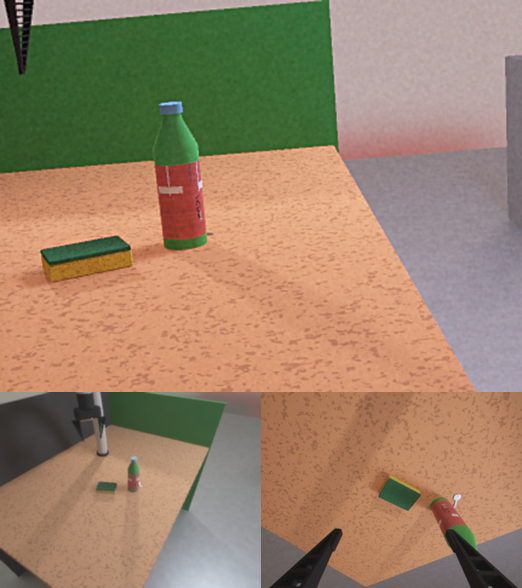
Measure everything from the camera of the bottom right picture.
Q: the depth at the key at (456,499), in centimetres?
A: 37.9cm
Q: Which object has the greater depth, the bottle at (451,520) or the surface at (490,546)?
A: The surface at (490,546)
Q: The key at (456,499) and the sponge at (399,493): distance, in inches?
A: 7.5in
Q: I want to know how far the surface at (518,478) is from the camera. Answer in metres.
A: 0.347m
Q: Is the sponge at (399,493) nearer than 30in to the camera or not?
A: Yep
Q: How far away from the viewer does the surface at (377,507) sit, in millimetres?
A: 400mm
